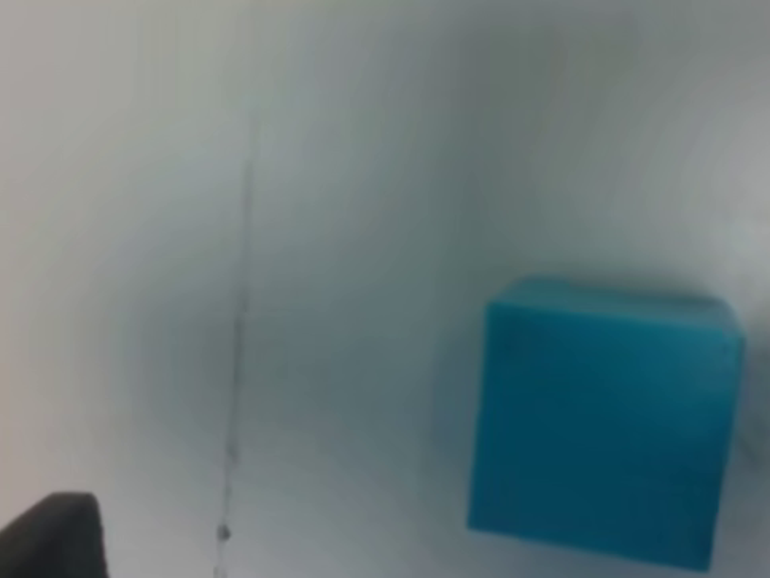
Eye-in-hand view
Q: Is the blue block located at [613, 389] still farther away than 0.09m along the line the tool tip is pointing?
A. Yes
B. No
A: B. No
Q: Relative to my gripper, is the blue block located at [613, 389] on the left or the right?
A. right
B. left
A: A. right
